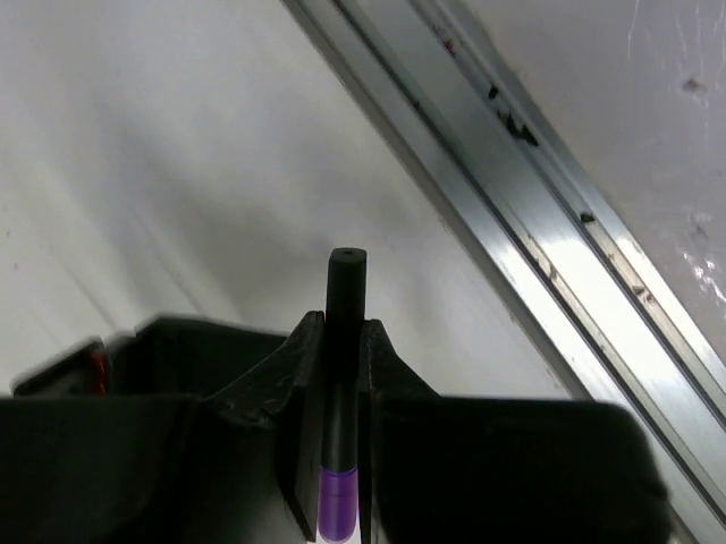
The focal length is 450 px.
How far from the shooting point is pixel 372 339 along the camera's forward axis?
0.117 metres

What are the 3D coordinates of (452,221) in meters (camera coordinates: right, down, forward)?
(0.045, -0.028, 0.226)

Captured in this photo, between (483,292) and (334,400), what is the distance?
0.117 m

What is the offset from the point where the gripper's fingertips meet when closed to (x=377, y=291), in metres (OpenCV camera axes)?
(0.014, -0.007, 0.112)

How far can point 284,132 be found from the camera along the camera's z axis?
0.814 ft

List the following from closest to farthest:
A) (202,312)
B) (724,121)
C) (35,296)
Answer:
(724,121) < (202,312) < (35,296)

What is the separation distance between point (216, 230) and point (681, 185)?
10.12 inches

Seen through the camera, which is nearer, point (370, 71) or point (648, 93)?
point (648, 93)

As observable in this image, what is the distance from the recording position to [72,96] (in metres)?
0.312

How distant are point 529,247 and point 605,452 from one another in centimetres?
19.7

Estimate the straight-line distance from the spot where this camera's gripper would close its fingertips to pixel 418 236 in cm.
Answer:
10.1

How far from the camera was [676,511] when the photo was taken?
2.9cm

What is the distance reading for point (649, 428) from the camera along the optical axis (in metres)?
0.222

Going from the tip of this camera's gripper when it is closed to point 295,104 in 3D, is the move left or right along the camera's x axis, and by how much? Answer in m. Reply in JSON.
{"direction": "left", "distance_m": 0.030}

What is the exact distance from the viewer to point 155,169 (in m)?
0.302

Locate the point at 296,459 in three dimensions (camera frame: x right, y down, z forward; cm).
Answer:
(-1.2, 3.3, 8.1)

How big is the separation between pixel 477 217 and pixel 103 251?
0.306m

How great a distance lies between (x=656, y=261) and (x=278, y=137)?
19.6 centimetres

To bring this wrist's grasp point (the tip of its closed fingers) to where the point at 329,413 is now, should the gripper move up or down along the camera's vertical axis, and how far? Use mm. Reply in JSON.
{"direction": "down", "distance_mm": 29}

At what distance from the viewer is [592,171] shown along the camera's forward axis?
18.4 centimetres

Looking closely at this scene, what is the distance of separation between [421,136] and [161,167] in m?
0.184

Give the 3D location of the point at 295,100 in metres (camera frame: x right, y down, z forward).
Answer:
(-0.036, -0.094, 0.238)

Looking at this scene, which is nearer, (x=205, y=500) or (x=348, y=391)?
(x=205, y=500)

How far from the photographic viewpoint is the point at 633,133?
172mm

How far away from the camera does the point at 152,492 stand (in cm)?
3.4

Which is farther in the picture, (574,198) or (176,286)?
(176,286)

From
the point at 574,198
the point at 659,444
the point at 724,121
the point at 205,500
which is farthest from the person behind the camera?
the point at 659,444
